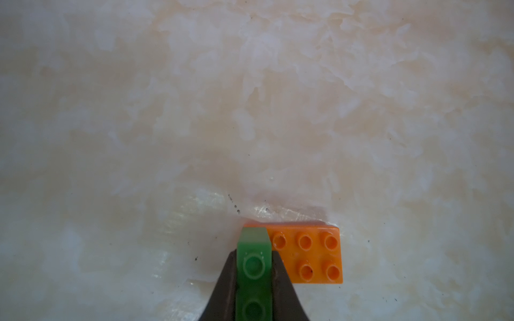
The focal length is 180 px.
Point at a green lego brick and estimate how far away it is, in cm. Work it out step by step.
Position in the image: (254, 244)
Edges: (237, 273), (270, 273)
Size in the image = 270 - 237 = 33 px
True size ≈ 1.3 cm
Depth = focal length · true size / size in the image = 180 · 1.3 / 33 = 7.1 cm
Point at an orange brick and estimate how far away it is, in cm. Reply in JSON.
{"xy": [307, 244], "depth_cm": 11.1}
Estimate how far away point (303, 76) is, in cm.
14.5
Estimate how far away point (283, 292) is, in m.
0.060
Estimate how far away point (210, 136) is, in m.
0.131
